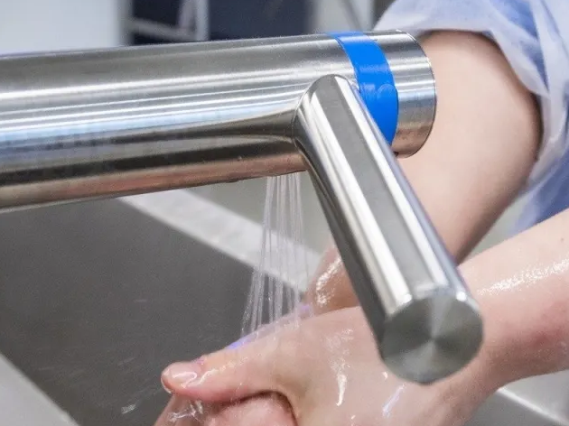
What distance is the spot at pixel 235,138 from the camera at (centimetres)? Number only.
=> 63.9
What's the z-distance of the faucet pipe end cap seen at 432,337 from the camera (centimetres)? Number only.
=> 54.1
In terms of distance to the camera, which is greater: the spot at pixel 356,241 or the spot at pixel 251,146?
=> spot at pixel 251,146
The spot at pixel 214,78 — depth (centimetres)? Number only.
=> 63.3
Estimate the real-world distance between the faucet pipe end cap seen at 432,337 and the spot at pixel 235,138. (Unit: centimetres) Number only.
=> 15.2
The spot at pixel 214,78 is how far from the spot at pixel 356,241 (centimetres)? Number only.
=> 12.2
